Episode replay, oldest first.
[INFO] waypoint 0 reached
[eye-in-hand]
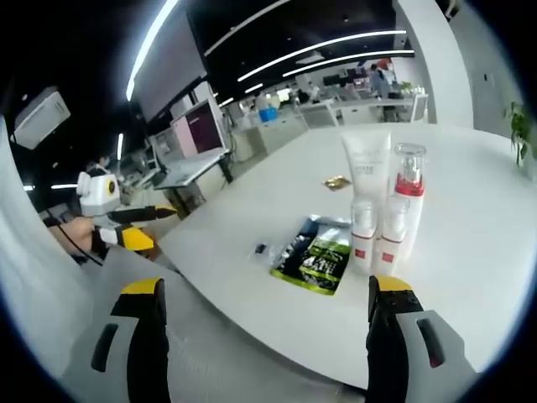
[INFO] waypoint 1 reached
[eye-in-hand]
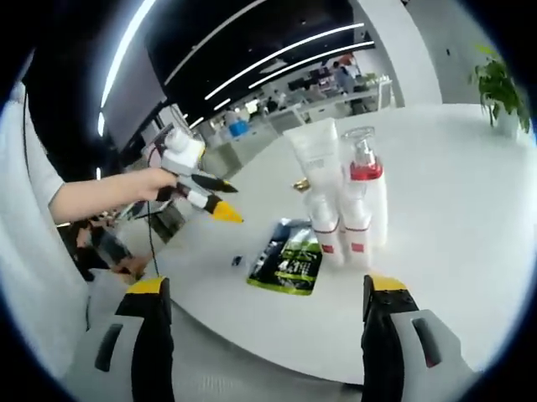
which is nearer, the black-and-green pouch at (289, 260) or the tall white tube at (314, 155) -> Between the black-and-green pouch at (289, 260) and the tall white tube at (314, 155), the one that comes first in depth is the tall white tube.
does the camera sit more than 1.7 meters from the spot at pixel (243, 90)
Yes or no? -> Yes.
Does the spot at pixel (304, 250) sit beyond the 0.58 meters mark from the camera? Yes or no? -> No.
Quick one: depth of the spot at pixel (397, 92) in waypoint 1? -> Looking through the camera, the spot at pixel (397, 92) in waypoint 1 is about 1.666 meters away.
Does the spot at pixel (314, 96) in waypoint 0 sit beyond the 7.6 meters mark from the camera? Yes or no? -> No.
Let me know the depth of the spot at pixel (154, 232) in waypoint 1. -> The picture puts the spot at pixel (154, 232) in waypoint 1 at a depth of 1.612 meters.
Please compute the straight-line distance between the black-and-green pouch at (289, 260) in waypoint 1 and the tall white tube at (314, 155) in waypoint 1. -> The distance from the black-and-green pouch at (289, 260) in waypoint 1 to the tall white tube at (314, 155) in waypoint 1 is 0.171 meters.
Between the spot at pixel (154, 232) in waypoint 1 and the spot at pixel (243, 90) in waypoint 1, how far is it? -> The actual distance between the spot at pixel (243, 90) in waypoint 1 and the spot at pixel (154, 232) in waypoint 1 is close to 4.139 meters.
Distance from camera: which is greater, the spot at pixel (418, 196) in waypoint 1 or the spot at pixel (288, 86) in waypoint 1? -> Looking at the spot at pixel (418, 196) in waypoint 1 and the spot at pixel (288, 86) in waypoint 1, the one further back is the spot at pixel (288, 86) in waypoint 1.
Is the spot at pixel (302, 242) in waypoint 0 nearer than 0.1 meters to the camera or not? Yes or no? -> No.
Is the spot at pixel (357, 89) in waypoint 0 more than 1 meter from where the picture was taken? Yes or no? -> Yes.
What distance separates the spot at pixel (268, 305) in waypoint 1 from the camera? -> The camera's distance to the spot at pixel (268, 305) in waypoint 1 comes out to 0.224 meters.
